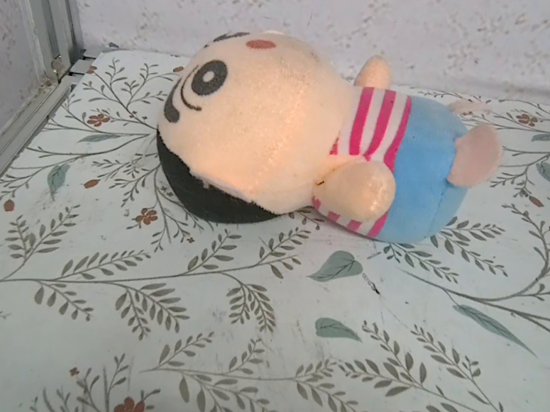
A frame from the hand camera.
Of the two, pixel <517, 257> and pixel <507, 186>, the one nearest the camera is pixel <517, 257>.
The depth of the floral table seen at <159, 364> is 222 mm.
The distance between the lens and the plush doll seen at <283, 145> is 229 mm.
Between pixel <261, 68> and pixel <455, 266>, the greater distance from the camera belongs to pixel <455, 266>.
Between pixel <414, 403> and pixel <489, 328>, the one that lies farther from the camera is pixel <489, 328>.
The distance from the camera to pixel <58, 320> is 232 mm.
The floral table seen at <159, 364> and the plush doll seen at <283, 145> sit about 114 mm from each other.
